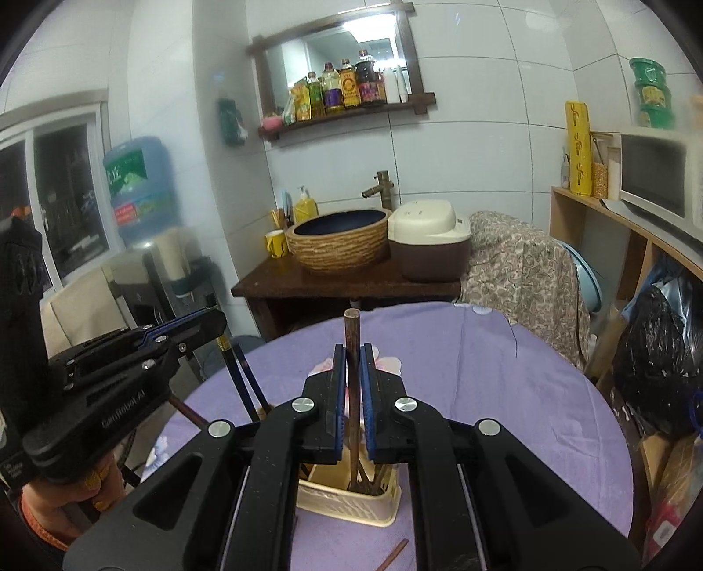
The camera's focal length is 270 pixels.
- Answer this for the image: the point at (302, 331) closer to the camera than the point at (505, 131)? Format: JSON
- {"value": true}
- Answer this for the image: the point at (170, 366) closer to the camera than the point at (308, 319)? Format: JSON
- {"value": true}
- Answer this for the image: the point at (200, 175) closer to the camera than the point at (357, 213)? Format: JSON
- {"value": true}
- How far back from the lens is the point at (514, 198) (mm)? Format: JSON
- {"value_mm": 946}
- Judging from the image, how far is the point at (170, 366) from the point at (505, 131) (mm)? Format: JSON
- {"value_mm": 1198}
